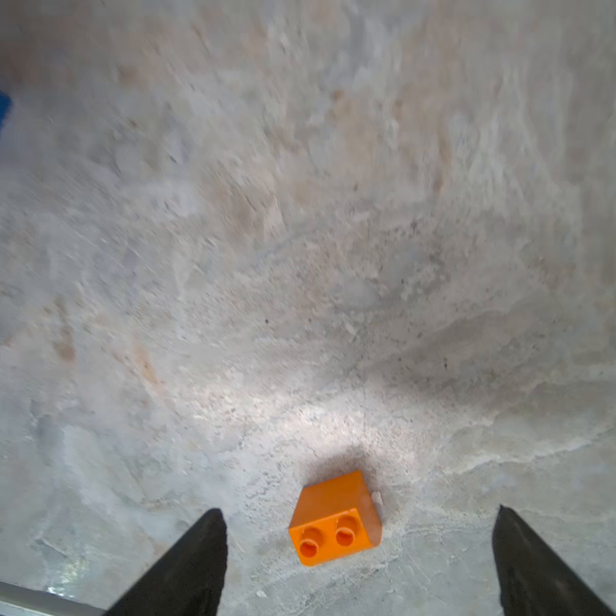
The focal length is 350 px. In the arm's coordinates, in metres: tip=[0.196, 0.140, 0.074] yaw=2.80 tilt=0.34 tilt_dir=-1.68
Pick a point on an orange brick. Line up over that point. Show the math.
Orange brick: at (336, 519)
Going straight down, the gripper lands at: (369, 418)
Gap right in the image ~ -0.011 m
Gap up in the image ~ -0.031 m
Image right, in the arm's axes = (cos(yaw), sin(yaw)) = (cos(2.80), sin(2.80)) = (-0.942, 0.335)
Image up, in the arm's axes = (-sin(yaw), cos(yaw)) = (-0.335, -0.942)
Move = gap right * image right + gap up * image up = -0.011 * (-0.942, 0.335) + (-0.031) * (-0.335, -0.942) = (0.021, 0.026) m
New position = tip + move = (0.196, 0.140) + (0.021, 0.026) = (0.217, 0.166) m
Length of the move = sqrt(0.021**2 + 0.026**2) = 0.033 m
Lined up to begin with (within 0.02 m)? 0.033 >= 0.02, so no
